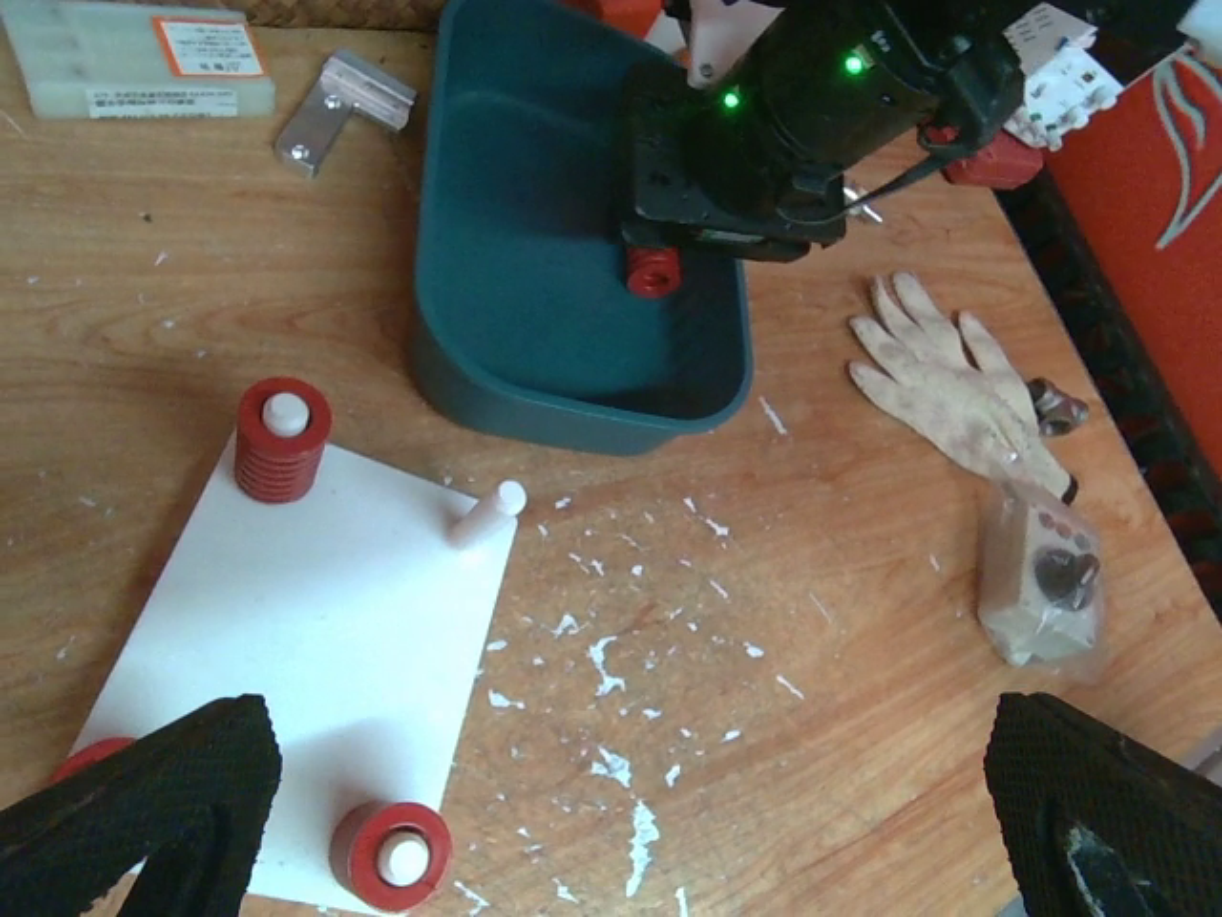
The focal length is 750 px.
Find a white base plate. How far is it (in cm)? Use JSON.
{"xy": [333, 606], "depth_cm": 28.3}
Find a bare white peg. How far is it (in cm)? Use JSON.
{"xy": [503, 505], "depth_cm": 26.9}
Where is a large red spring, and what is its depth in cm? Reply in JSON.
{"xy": [281, 411], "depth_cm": 24.1}
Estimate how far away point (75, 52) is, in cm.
31.2
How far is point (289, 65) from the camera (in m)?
0.38
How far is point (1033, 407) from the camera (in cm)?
56.2
